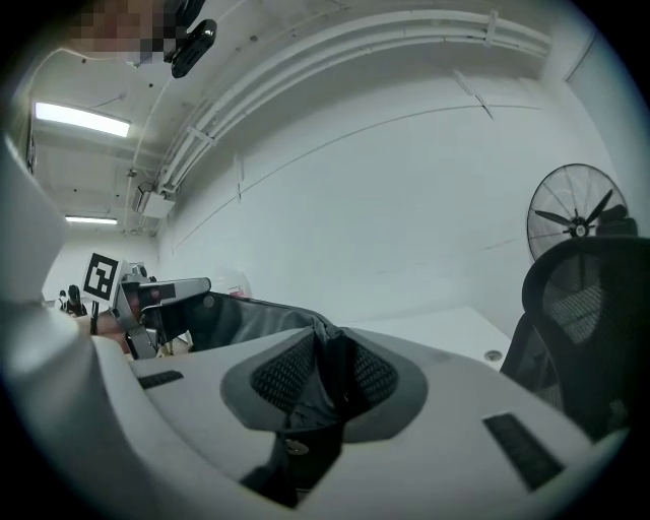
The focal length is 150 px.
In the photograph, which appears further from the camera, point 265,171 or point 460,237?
point 265,171

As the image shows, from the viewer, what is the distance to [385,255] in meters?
1.026

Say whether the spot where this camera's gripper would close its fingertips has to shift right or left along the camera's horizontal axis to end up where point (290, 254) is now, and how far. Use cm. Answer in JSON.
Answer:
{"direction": "left", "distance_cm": 30.8}

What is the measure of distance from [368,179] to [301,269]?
900 mm

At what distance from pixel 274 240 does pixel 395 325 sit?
1.244m

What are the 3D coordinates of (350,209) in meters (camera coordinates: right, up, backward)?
(0.181, 0.345, -1.115)

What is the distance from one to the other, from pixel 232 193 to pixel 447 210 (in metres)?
2.218

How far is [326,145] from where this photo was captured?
3.884 ft

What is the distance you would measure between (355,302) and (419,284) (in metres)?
0.470

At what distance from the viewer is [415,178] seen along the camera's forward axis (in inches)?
36.44

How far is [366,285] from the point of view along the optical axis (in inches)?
42.45

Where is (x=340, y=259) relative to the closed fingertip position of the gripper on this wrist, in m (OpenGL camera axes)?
(0.113, 0.024, -1.046)

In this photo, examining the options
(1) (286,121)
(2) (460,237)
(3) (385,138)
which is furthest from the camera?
(1) (286,121)

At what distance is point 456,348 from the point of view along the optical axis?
2.609ft

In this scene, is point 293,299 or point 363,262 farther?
point 293,299

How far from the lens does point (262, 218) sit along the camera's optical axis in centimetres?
146.0

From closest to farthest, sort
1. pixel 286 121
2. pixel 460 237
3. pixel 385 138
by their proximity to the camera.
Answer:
pixel 460 237 → pixel 385 138 → pixel 286 121

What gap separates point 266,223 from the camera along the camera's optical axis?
1436 millimetres

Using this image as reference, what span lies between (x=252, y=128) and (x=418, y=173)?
2118 millimetres

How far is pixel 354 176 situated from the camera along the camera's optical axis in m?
1.096

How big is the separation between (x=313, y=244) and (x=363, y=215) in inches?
17.78

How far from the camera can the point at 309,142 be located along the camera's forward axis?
1.251 metres

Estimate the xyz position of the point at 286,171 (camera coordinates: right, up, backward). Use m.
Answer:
(-0.384, 0.816, -1.346)

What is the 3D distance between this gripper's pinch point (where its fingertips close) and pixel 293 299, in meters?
1.301

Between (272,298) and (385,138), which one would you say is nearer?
(385,138)

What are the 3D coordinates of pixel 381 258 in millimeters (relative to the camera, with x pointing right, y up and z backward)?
(382, -20, -1037)

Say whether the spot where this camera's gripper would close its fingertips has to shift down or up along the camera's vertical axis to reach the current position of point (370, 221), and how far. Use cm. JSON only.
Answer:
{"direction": "up", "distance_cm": 29.6}
